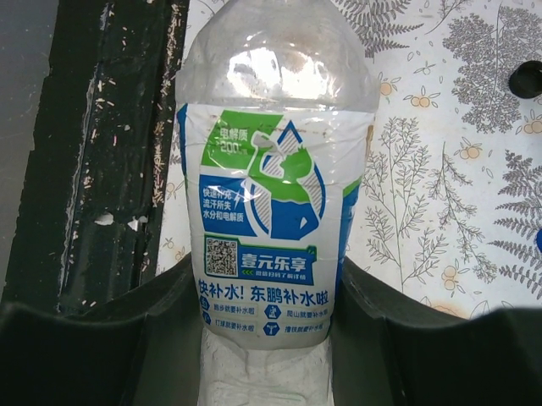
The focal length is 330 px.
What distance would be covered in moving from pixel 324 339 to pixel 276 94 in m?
0.074

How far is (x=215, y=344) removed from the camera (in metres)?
0.103

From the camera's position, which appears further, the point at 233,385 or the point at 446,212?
the point at 446,212

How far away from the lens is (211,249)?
9.4cm

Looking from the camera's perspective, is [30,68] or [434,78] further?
[30,68]

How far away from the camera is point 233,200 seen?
0.090 metres

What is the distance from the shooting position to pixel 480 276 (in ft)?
0.864

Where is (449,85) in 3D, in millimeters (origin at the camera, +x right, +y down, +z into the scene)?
(161, -111, 299)

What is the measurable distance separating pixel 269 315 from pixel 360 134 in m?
0.057

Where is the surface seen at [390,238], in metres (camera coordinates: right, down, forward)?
(0.099, 0.027, 0.275)

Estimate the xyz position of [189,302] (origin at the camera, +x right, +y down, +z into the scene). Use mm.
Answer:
(-23, 27, 92)

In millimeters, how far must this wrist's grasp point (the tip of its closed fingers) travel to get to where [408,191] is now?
181

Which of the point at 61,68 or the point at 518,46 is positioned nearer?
the point at 518,46

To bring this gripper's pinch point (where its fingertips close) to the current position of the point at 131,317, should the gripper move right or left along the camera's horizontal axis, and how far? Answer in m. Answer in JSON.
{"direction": "left", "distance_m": 0.027}

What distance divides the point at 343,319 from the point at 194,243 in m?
0.047

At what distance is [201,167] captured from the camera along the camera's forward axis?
89mm

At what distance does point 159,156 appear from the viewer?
32.6cm

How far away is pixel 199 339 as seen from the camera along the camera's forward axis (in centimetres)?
10.4

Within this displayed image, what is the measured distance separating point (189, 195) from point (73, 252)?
0.261m

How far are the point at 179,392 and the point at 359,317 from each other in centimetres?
4.9

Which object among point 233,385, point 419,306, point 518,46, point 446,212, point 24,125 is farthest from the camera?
point 24,125

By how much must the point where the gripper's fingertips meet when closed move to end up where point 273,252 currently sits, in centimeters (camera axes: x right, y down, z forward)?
(0.2, -0.6, -5.7)

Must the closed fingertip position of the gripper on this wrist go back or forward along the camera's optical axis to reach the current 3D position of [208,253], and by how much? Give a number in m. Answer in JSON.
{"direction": "back", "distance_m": 0.054}

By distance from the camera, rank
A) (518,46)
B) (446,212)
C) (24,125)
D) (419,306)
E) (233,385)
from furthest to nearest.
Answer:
(24,125)
(518,46)
(446,212)
(233,385)
(419,306)

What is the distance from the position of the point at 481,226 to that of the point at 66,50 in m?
0.433

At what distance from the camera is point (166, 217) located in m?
0.296

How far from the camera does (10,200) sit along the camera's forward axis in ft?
1.030
